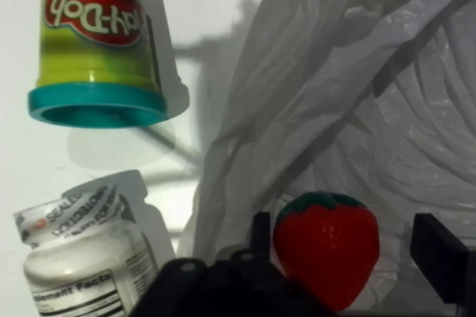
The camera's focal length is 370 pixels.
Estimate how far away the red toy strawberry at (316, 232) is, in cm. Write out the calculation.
True size ≈ 4.5 cm
Opposite edges: (283, 207), (369, 274)
Apparent size = √((369 - 283)² + (274 - 207)²) = 109 px
Depth = focal length × true size / apparent size = 370 × 4.5 / 109 = 15.3 cm
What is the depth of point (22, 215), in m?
0.137
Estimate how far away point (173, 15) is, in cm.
16.8
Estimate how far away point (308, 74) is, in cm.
16.6
